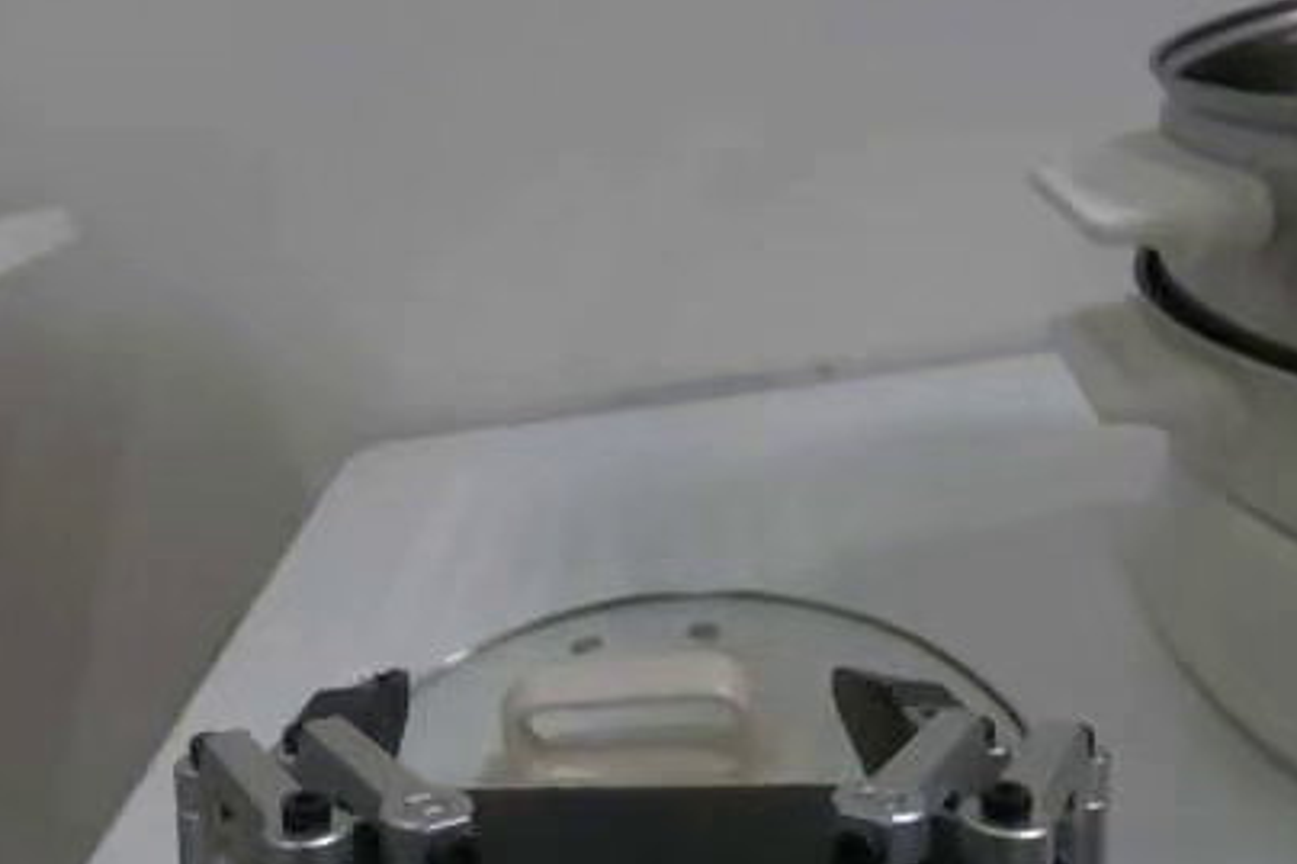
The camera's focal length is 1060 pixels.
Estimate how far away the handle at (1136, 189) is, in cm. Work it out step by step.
True span ≈ 7.3 cm
Opposite edges: (1031, 179), (1270, 203)
Span in the image = √((1270 - 1031)² + (203 - 179)²) = 240 px
Depth = focal length × true span / span in the image = 1060 × 7.3 / 240 = 32.2 cm
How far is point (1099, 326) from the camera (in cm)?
37.3
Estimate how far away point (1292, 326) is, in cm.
29.3
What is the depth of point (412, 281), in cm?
74.3
